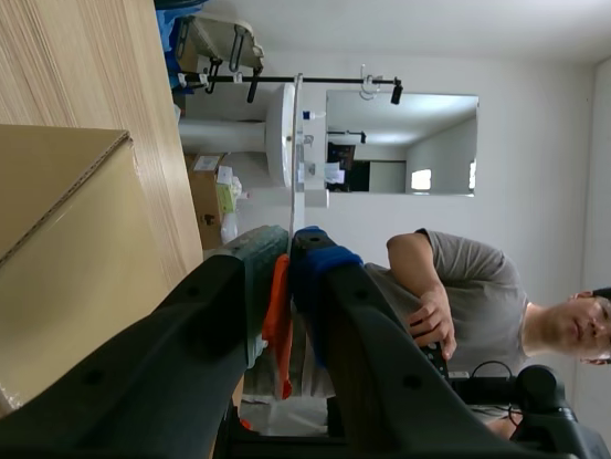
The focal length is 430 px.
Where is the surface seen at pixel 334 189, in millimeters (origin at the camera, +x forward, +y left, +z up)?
(2518, -169, 231)

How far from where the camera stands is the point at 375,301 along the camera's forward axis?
89mm

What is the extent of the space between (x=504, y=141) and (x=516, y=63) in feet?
1.38

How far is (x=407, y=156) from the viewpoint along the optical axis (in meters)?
2.70

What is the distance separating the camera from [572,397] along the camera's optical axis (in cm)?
243.9

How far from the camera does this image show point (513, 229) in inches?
93.41

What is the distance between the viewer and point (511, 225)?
7.783 feet

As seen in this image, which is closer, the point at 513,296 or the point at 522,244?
the point at 513,296

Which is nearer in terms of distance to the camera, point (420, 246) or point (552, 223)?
point (420, 246)

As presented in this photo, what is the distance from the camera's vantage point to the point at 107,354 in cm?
6.9

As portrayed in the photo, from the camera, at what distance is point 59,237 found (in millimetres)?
135

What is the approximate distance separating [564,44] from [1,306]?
253.2cm

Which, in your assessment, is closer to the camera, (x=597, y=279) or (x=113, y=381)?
(x=113, y=381)

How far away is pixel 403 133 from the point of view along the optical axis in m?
2.67

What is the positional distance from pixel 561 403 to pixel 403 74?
6.332 feet

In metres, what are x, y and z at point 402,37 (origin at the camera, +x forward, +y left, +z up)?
(2.110, -0.483, 0.955)

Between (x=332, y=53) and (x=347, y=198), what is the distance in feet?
2.65
